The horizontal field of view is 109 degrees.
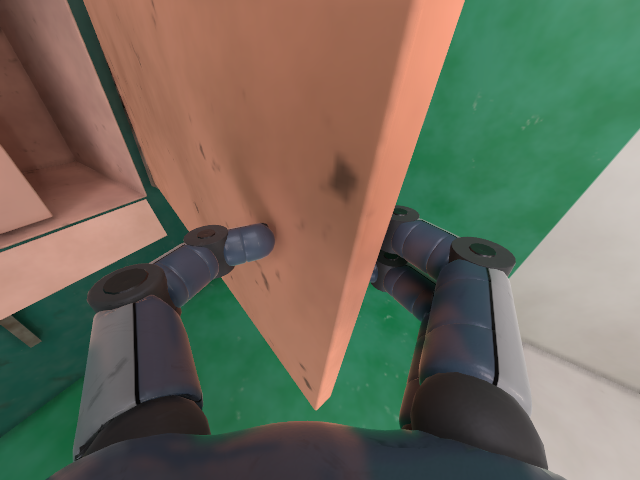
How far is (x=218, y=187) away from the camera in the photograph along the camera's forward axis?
0.522 feet

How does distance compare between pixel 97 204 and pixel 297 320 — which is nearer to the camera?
pixel 297 320

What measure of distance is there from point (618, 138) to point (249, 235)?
1.081 metres

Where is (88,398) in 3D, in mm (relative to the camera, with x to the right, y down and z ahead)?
(-47, 32, 47)

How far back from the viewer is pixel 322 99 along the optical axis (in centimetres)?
6.3

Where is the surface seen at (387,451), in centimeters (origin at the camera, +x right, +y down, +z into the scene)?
(0.9, 2.8, 3.0)

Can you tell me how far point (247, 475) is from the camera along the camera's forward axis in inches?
1.04

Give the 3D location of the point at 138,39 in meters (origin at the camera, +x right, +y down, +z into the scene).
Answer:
(-0.135, -0.150, 0.172)

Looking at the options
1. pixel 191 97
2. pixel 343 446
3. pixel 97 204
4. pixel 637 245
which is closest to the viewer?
pixel 343 446

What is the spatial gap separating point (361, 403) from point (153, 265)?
38.16 inches

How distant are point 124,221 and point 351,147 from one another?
1.887 ft

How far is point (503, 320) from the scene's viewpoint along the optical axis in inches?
1.98

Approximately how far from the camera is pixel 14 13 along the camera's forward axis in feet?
1.266

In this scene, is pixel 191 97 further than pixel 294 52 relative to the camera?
Yes

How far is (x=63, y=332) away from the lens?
70.6cm

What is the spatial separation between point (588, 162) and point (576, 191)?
0.304 ft

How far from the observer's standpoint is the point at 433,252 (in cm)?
7.9

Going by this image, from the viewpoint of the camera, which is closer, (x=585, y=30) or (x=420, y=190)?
(x=585, y=30)

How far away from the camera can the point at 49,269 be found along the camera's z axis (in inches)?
15.26

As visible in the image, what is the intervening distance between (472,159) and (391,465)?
3.411ft

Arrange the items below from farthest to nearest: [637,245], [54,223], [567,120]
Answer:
[637,245] → [567,120] → [54,223]

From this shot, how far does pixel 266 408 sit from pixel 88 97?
0.940m

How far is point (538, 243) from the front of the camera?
87.5 centimetres
